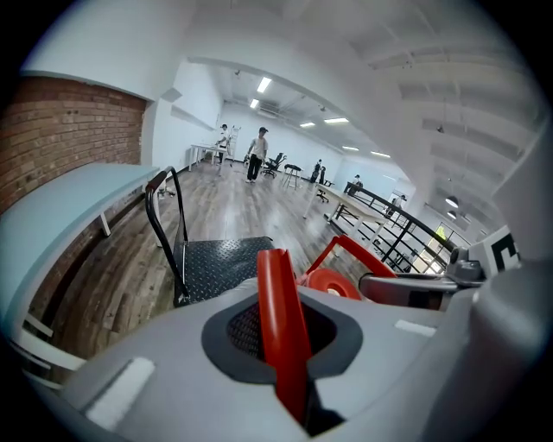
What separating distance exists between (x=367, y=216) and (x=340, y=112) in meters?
1.799

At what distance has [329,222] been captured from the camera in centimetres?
279.0

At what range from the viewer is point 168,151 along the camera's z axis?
186.3 cm

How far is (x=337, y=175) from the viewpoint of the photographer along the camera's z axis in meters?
7.018

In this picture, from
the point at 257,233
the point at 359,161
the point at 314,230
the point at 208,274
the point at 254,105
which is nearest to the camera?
the point at 208,274

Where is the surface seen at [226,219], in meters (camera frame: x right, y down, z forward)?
(-0.654, -0.016, 1.721)

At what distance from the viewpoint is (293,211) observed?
274.6cm

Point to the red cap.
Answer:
[333, 283]

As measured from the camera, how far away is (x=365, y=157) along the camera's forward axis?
565.8 cm

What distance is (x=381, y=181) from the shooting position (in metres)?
5.161

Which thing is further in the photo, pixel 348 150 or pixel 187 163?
pixel 348 150

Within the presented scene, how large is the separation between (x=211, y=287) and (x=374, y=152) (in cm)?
784.4

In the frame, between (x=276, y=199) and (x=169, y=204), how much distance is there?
2125 mm

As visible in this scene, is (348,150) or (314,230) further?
(348,150)

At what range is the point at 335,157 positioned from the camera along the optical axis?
6.672 m

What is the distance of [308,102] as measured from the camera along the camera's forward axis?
3.752m

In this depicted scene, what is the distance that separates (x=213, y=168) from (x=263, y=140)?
6.254 feet

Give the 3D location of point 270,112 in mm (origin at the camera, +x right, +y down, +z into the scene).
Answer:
(-216, -5285, 5238)
